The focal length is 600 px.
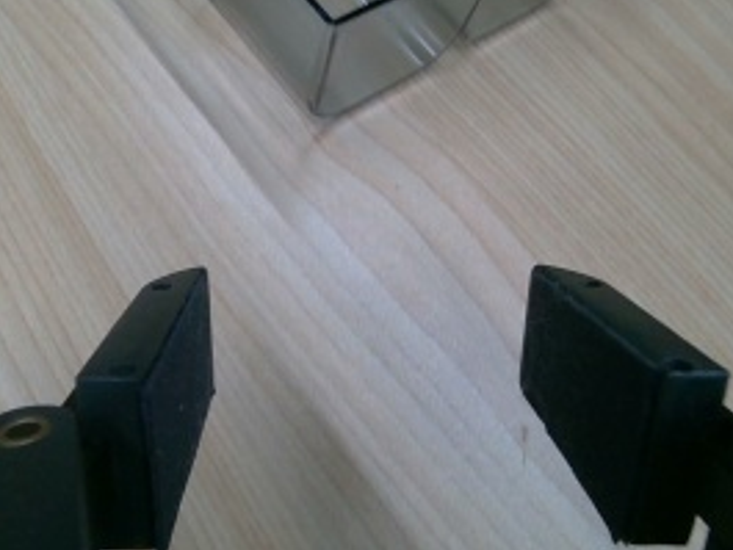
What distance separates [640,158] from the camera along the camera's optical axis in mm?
206

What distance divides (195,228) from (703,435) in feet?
0.412

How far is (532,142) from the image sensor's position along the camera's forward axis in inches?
7.80

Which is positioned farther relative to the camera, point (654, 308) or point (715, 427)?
point (654, 308)

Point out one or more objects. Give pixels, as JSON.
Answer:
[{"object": "clear box", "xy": [383, 20]}]

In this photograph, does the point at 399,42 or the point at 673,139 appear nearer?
the point at 399,42

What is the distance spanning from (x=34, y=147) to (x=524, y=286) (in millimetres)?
143

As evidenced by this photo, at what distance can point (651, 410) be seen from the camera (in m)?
0.073

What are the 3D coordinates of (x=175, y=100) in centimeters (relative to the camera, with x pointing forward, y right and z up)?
(17.3, -5.6, 5.1)

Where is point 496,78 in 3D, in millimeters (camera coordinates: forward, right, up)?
(205, 43, 66)

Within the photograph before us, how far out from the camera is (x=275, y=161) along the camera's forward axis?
0.173 m

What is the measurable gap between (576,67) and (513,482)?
14.3 cm

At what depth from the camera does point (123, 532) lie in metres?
0.069

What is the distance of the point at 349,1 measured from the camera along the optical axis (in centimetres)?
20.0

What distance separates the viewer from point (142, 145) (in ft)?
0.541

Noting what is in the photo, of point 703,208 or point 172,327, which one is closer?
point 172,327

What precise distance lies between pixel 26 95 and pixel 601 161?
17.8 cm

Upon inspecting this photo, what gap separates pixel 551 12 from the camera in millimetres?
222
